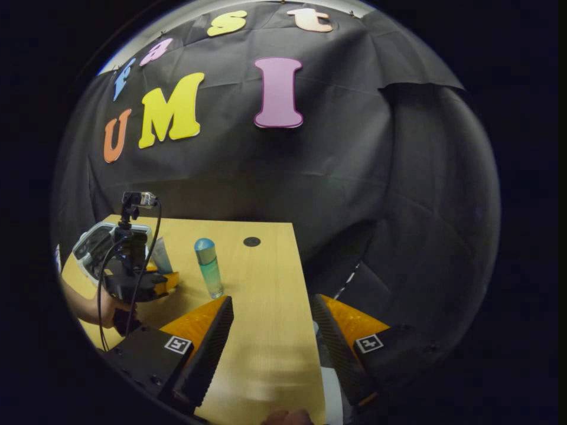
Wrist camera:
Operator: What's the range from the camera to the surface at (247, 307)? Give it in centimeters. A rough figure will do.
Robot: About 38 cm.
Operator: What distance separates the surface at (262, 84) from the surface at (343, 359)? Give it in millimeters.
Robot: About 783 mm.
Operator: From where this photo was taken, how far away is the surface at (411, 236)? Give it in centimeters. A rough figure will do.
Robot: About 57 cm.
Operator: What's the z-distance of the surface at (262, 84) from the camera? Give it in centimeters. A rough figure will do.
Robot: About 55 cm.
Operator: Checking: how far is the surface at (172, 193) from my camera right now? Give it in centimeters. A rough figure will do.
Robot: About 72 cm.
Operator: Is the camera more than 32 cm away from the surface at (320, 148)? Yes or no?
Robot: Yes.
